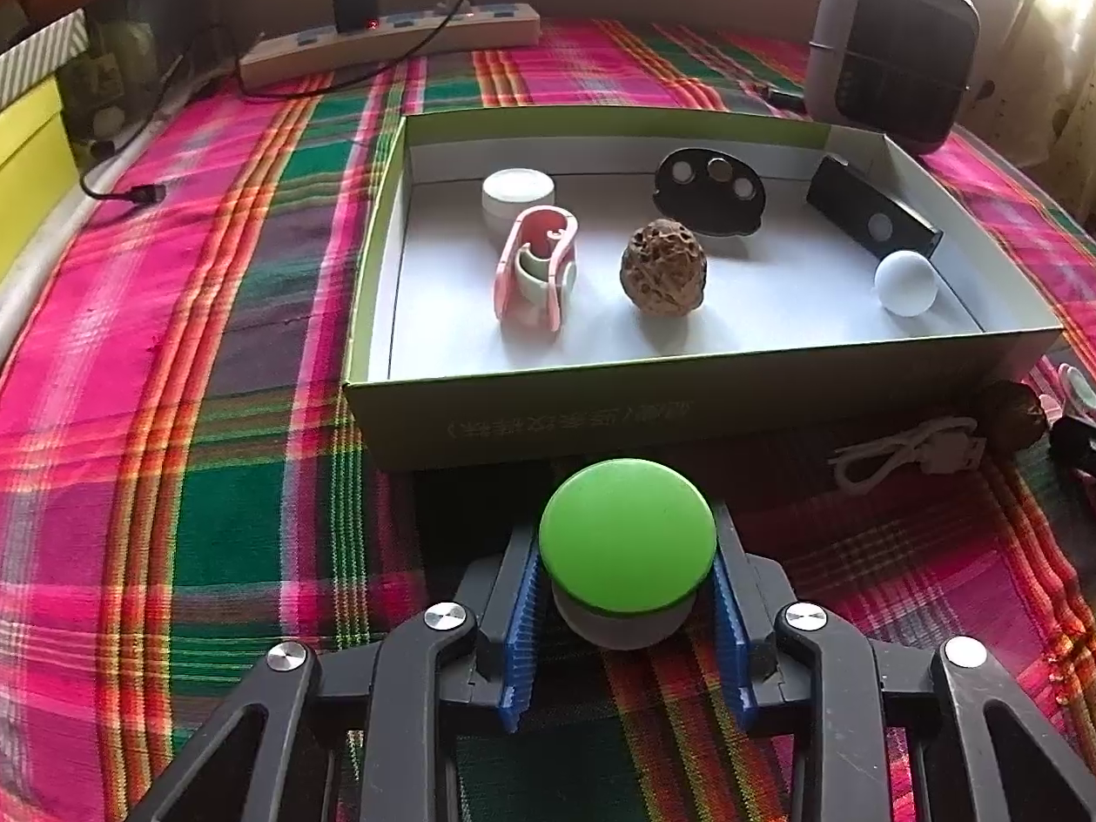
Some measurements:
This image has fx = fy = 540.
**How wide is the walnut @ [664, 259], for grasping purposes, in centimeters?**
Something like 3cm.

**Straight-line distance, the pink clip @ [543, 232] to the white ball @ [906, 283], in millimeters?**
Around 138mm, point to point.

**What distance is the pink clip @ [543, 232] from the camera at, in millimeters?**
I'd say 178mm.

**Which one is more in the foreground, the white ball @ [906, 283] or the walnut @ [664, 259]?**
The closer one is the walnut.

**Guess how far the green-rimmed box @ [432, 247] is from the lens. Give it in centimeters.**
I'd say 19cm.

